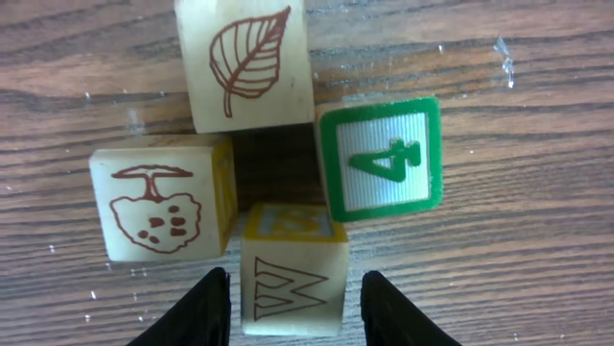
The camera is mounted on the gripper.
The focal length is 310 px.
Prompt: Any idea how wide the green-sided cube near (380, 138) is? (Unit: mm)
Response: Around 30mm

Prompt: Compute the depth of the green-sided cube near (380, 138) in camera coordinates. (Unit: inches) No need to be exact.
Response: Around 3in

